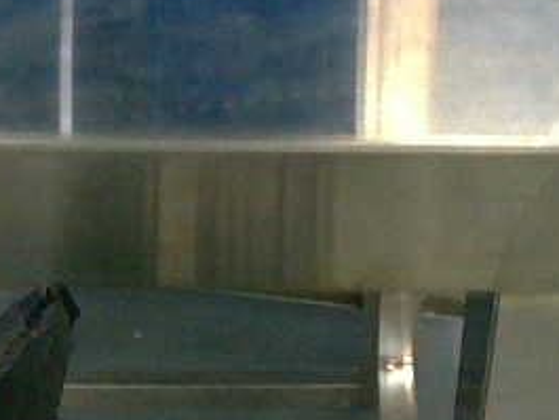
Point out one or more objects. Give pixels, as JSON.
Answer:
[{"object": "steel tabletop", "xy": [169, 20]}]

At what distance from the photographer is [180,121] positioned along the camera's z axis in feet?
0.631

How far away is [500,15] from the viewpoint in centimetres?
23.0

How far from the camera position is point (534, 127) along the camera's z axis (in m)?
0.184

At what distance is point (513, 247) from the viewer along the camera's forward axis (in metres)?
0.193

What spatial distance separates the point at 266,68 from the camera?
21.0cm

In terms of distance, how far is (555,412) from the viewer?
0.234 m
